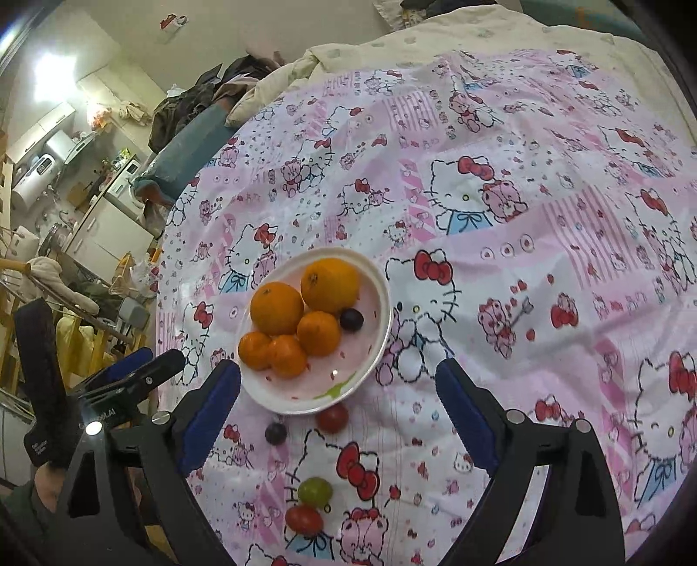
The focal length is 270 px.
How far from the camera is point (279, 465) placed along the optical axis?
232mm

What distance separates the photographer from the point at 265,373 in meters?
0.293

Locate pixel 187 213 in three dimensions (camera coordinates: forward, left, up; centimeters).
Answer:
(48.1, 31.4, 16.0)

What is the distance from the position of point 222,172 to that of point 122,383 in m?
0.509

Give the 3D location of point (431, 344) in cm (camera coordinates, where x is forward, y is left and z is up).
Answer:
(22.4, -8.3, -4.8)

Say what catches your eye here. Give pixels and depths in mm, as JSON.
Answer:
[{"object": "cloth", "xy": [247, 486], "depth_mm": 221}]

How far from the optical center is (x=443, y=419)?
0.189m

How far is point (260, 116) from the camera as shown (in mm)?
574

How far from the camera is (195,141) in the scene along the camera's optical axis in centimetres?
54.6

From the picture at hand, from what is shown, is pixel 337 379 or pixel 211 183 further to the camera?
pixel 211 183

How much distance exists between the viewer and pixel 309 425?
244mm

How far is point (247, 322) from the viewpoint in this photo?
1.075ft

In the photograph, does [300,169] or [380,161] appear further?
[300,169]

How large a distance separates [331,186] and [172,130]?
0.740m

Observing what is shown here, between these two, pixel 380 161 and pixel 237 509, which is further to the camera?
pixel 380 161

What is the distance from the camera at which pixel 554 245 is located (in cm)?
19.3

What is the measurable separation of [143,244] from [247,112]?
213.7 centimetres

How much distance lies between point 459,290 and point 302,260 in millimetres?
193
